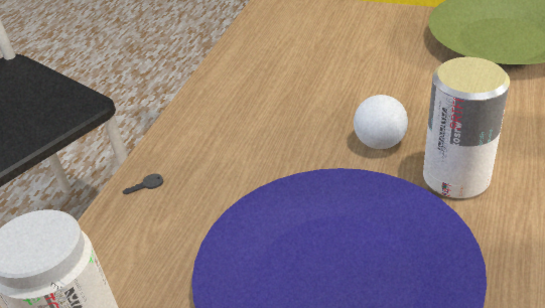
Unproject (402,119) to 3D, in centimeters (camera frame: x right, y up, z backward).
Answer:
(13.2, 3.5, -62.7)

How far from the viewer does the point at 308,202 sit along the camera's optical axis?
590mm

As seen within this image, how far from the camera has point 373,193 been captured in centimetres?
58.8

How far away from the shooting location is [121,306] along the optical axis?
52.8cm

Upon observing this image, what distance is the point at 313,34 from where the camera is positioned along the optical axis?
860 millimetres

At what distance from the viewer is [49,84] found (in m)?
1.520

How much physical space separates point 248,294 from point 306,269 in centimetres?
5.6

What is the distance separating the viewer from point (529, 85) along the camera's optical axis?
72.6 centimetres

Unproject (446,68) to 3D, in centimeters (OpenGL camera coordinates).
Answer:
(15.4, 7.5, -54.5)

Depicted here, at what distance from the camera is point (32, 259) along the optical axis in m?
0.418

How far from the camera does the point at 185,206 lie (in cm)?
61.6

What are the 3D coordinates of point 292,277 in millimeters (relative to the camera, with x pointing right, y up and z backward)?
(17, -106, -529)

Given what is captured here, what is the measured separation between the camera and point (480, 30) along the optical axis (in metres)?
0.825
